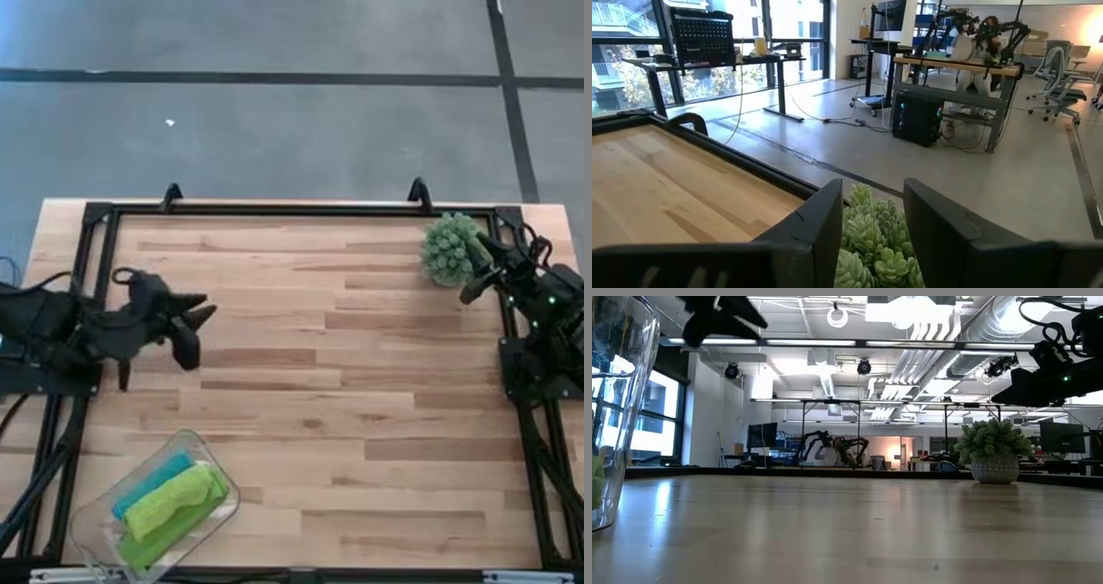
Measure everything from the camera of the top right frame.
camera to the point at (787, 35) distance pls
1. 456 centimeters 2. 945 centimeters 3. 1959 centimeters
1
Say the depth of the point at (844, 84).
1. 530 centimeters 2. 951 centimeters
1
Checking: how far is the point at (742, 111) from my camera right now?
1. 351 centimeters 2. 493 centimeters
1
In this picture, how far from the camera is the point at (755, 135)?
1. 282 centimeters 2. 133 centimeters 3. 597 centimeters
1
